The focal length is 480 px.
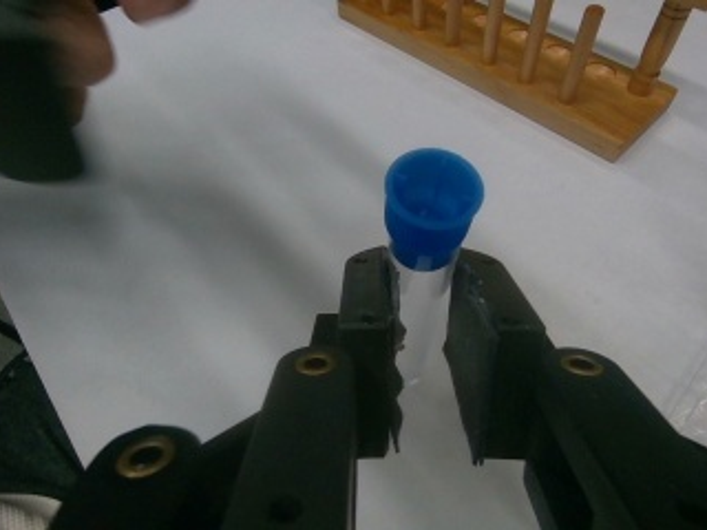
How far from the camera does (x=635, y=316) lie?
0.221 metres

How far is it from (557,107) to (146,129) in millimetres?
262

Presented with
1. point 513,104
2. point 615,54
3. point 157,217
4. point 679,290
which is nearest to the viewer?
point 679,290

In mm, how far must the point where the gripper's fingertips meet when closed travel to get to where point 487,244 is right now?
152

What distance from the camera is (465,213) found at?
6.7cm

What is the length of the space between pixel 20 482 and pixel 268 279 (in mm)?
175

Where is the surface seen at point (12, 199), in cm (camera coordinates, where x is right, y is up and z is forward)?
(-20.5, 3.9, 29.5)

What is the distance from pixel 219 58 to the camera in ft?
1.181

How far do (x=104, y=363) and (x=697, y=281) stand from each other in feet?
0.947

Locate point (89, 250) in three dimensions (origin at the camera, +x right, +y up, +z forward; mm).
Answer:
(-145, 8, 269)

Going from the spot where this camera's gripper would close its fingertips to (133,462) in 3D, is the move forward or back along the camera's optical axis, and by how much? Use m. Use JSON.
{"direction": "back", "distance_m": 0.056}

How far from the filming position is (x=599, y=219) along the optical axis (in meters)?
0.254

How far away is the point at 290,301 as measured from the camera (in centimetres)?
24.1

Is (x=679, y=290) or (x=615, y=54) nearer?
(x=679, y=290)

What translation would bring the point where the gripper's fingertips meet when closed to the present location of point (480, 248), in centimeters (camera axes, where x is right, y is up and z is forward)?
(5.4, 1.5, 13.9)

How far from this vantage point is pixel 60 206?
0.289 metres

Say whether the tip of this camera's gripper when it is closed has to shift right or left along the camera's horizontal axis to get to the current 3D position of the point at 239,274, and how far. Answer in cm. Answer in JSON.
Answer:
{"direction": "left", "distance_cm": 7.2}

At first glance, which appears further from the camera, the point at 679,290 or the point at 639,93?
the point at 639,93

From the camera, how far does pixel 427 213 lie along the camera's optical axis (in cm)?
7.0

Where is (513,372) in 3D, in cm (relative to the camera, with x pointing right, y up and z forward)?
(2.5, -1.6, 7.3)

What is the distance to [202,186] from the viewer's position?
0.950 ft

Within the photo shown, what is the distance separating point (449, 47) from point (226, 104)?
0.157m

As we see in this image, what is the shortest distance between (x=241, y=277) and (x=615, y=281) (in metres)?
0.188

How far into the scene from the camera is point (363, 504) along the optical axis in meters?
0.187

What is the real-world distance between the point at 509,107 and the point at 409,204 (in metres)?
0.271

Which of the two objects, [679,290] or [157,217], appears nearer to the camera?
[679,290]

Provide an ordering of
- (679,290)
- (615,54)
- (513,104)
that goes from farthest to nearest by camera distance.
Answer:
(615,54), (513,104), (679,290)
